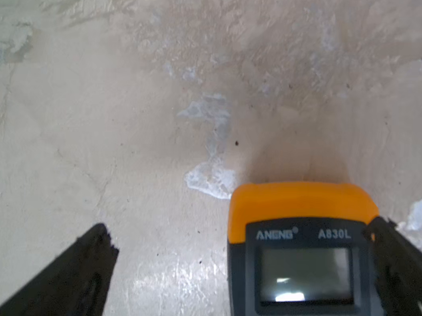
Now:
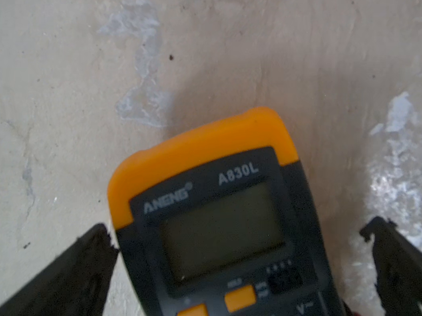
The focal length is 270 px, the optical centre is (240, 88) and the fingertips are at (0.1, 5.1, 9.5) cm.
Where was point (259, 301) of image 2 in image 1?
out of view
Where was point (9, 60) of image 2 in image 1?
[99, 124]
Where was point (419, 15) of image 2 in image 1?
out of view
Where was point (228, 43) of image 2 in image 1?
[284, 139]
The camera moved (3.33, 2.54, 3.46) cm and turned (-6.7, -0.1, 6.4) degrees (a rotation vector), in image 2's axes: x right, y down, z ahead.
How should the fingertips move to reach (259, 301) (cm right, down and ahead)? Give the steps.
In image 1: out of view, so can't triangulate
Estimated depth ≈ 8.7 cm
Right of the camera ≈ 0.6 cm
Down from the camera ≈ 6.5 cm
Offset = (right, down, depth) − fingertips = (0.6, 6.5, 8.7) − (0.1, 5.1, 9.5) = (0.5, 1.4, -0.8) cm
Between the fingers? yes
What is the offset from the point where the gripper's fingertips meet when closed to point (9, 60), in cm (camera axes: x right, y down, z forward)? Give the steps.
In image 1: (99, 124)
Lens distortion: small
Without the rotation = (99, 124) rotated by (6.7, 0.1, -6.4) degrees = (104, 107)
Parallax in x = 104 − 9 = 95 px
Pixels from centre = 104 − 240 = -136 px
Depth = (focal length × move right − pixels from centre × move ahead) / parallax = (270 × 3.33 − (-136) × 3.46) / 95 = (899.1 − (-470.56)) / 95 = 1369.66 / 95 = 14.4 cm
Right of the camera = (x − centre x) × depth / focal length = (9 − 240) × 14.4 / 270 = -12.3 cm
Down from the camera = (y − centre y) × depth / focal length = (60 − 88) × 14.4 / 270 = -1.5 cm
Offset = (right, down, depth) − fingertips = (-12.3, -1.5, 14.4) − (0.1, 5.1, 9.5) = (-12.4, -6.6, 4.9) cm
Between the fingers? no
